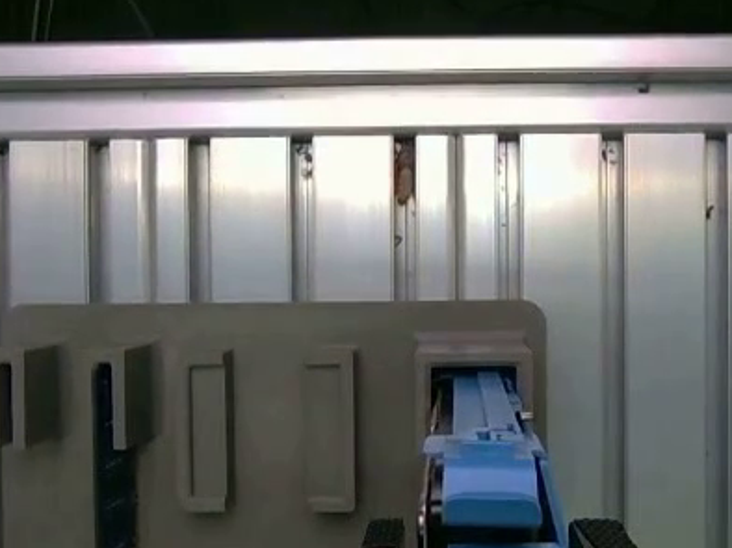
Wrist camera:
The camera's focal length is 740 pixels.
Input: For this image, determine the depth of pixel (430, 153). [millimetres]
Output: In camera coordinates, pixel (430, 153) has a depth of 285 millimetres.
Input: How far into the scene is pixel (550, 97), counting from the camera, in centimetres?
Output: From the lens, pixel (550, 97) is about 27.9 centimetres away.
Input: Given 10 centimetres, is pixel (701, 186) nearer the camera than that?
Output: no
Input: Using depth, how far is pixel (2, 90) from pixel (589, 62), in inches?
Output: The estimated distance from pixel (589, 62) to pixel (2, 90) is 9.1 inches.
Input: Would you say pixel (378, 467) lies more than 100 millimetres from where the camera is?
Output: yes
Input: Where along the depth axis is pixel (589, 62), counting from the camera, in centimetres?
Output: Looking through the camera, pixel (589, 62) is about 27.5 centimetres away.
